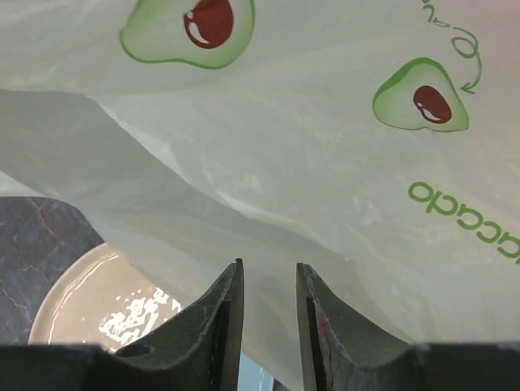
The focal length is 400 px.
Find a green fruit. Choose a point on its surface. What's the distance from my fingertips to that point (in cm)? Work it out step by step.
Where the fingertips would meet: at (269, 275), depth: about 14.9 cm
Green fruit: at (416, 99), depth: about 26.6 cm
Forward = object depth - fingertip depth = 26.6 - 14.9 = 11.7 cm
Right of the fingertips: about 9.6 cm
Down from the fingertips: about -10.0 cm
Total distance = sqrt(forward^2 + right^2 + down^2) = sqrt(11.7^2 + 9.6^2 + (-10.0)^2) = 18.1 cm
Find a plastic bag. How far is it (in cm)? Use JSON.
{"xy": [391, 131], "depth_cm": 26.1}
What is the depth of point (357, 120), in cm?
25.7
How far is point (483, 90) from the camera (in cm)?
27.3
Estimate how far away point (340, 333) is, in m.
0.083
